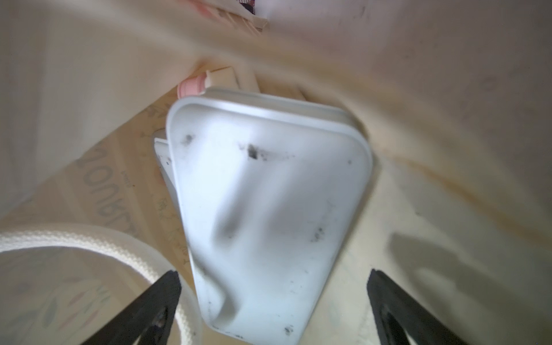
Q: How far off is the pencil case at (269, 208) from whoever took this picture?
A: 9.7 centimetres
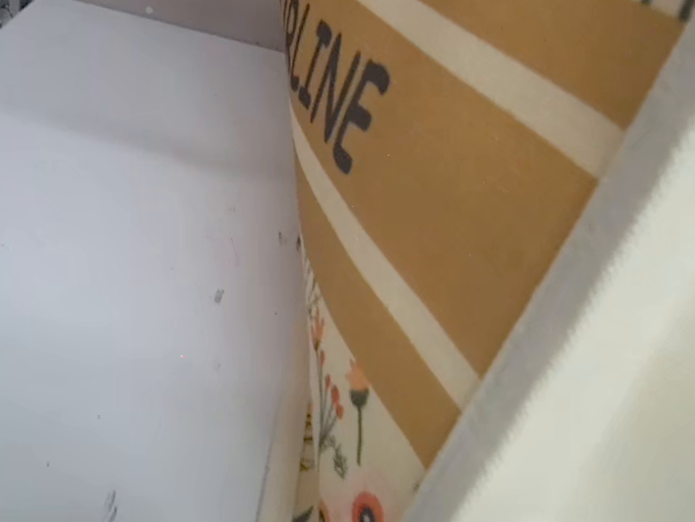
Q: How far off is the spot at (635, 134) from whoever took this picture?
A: 10.0 centimetres
